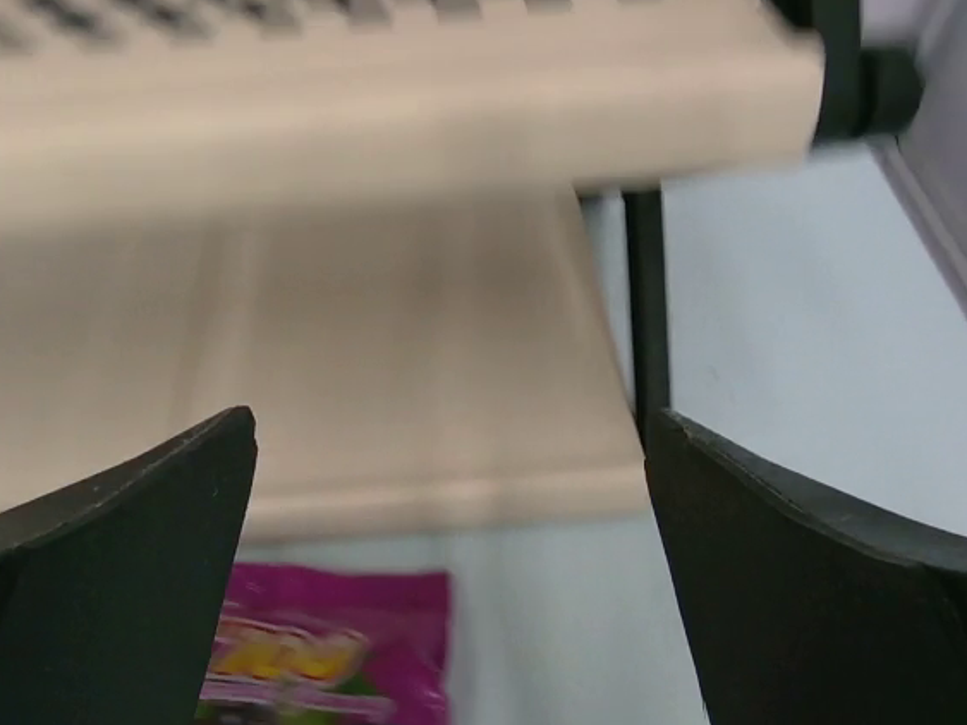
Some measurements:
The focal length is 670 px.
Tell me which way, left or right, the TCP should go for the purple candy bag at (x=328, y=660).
left
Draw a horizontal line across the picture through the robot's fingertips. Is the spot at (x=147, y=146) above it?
yes
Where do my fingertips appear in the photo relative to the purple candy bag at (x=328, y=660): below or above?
above
